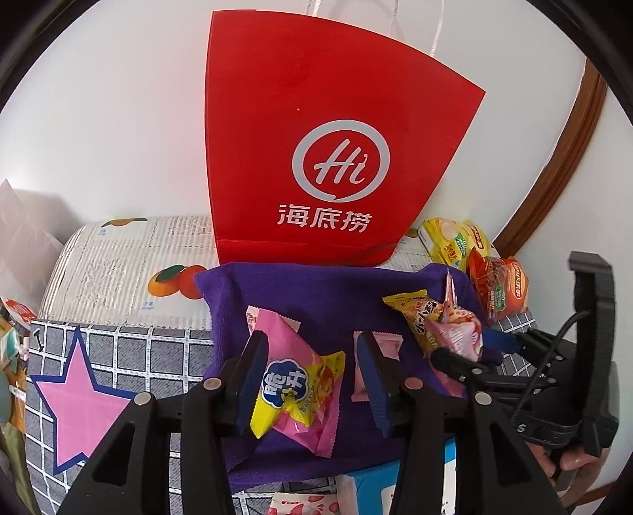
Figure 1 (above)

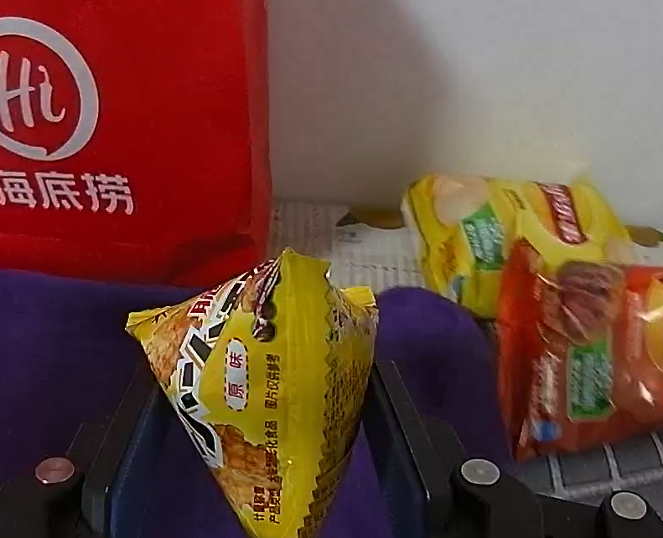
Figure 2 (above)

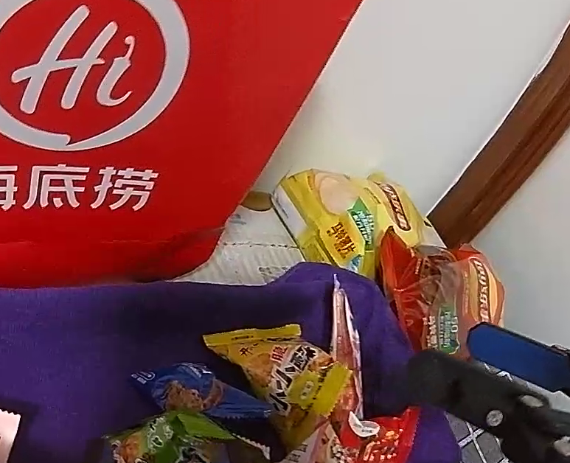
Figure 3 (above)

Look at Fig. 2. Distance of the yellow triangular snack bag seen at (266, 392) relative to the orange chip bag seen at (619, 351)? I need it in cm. approximately 24.0 cm
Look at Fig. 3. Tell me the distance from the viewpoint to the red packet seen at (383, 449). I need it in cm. approximately 24.9 cm
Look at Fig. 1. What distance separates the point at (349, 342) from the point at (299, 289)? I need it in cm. approximately 7.9 cm
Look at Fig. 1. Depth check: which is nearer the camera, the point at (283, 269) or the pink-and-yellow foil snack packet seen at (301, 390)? the pink-and-yellow foil snack packet seen at (301, 390)
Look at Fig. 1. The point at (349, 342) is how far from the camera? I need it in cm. approximately 25.6 cm
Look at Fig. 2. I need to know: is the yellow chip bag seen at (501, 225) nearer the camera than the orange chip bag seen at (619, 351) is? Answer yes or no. no
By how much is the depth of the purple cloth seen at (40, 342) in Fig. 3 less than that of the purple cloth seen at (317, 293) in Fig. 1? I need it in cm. 7.2 cm
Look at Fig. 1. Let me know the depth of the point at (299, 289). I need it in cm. approximately 26.2 cm
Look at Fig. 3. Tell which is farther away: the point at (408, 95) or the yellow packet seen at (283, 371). the point at (408, 95)
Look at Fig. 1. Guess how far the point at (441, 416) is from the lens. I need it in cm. approximately 6.0 cm
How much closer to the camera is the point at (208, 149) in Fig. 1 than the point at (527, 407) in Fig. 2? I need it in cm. 8.7 cm
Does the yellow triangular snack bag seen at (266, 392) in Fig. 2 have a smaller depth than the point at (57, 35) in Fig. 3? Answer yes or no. yes
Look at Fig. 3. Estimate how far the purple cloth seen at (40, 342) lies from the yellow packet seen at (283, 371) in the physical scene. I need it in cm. approximately 12.9 cm
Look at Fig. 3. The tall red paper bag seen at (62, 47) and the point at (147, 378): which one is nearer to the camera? the tall red paper bag seen at (62, 47)
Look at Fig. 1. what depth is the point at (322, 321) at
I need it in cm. approximately 26.1 cm
